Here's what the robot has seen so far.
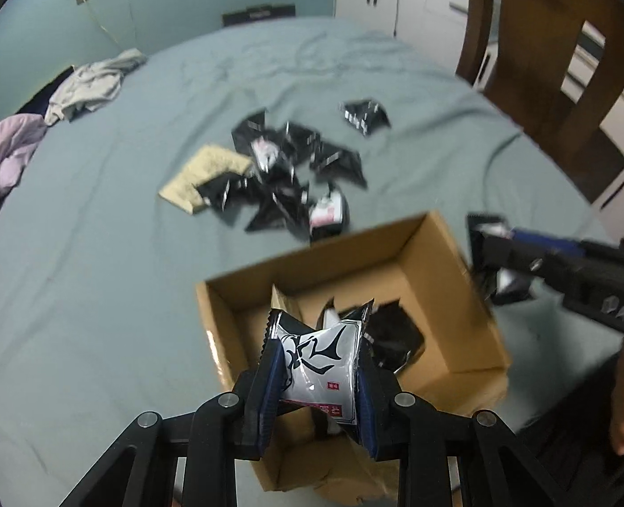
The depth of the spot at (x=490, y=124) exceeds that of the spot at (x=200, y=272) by 14.4 centimetres.
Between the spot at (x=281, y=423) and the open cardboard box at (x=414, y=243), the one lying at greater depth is the open cardboard box at (x=414, y=243).
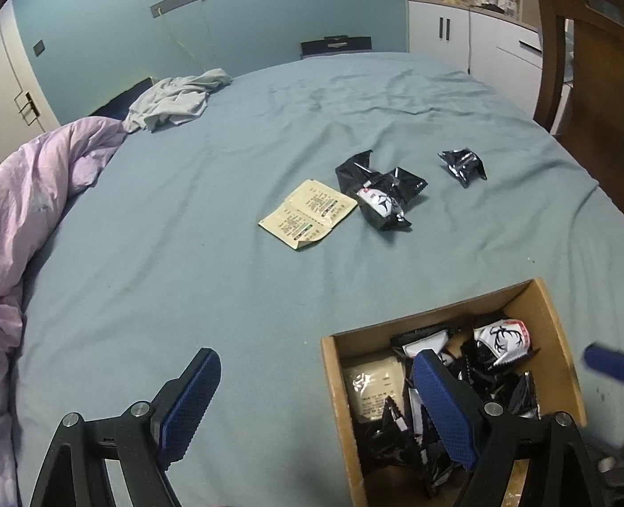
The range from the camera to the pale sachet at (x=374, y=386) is 19.7 centimetres.
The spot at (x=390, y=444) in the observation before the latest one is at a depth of 5.9 centimetres.
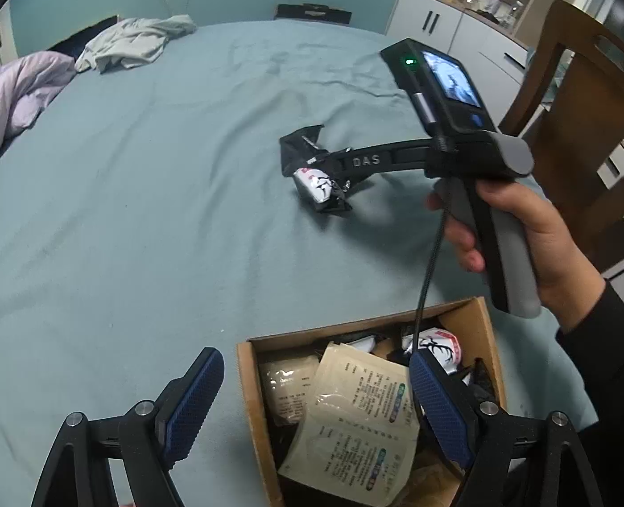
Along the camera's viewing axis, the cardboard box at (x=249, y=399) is 12.6 centimetres out.
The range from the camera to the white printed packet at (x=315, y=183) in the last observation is 24.7 centimetres.
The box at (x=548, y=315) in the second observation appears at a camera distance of 14.6 centimetres.
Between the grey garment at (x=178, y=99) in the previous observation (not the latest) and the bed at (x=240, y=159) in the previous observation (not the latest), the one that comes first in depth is the bed.
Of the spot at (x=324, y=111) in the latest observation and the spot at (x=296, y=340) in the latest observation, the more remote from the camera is the spot at (x=324, y=111) in the latest observation.
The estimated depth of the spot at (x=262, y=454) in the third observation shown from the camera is 11.5 centimetres.
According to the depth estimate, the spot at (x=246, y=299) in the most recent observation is 20.8 centimetres from the camera.
